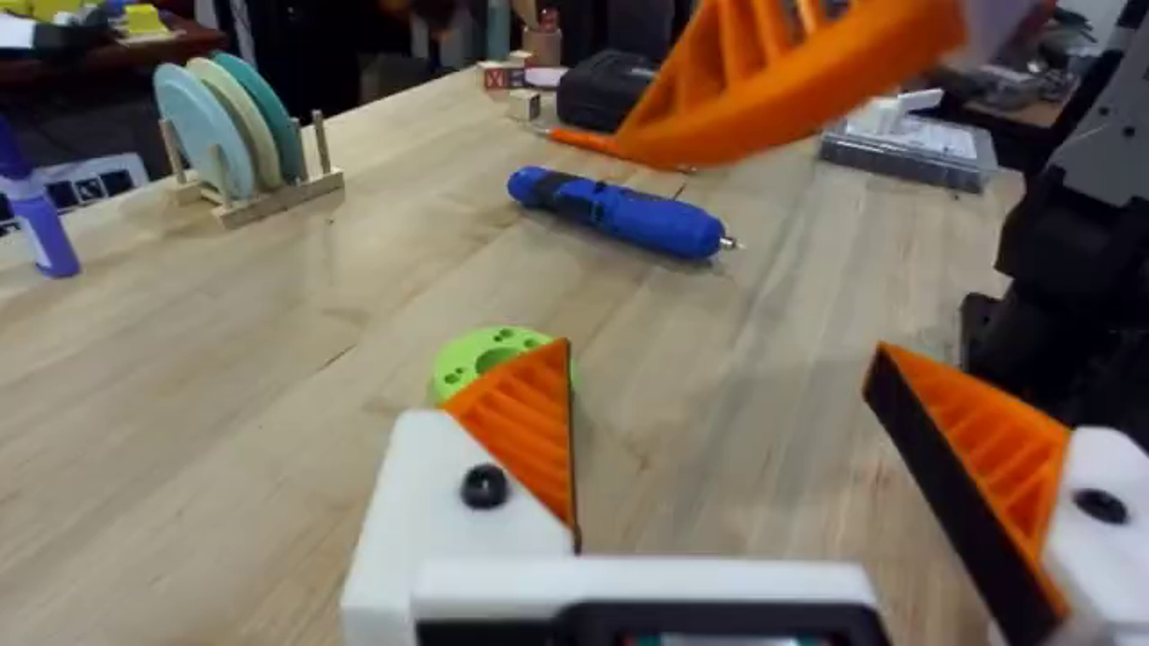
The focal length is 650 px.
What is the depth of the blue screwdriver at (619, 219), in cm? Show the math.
True span ≈ 4.7 cm
Opposite edges: (614, 239), (628, 187)
Apparent span = √((628 − 614)² + (239 − 187)²) = 54 px
Depth = focal length × true span / apparent span = 650 × 4.7 / 54 = 56.6 cm
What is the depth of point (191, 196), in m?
0.585
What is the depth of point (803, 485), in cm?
37.7
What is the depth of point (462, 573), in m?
0.101
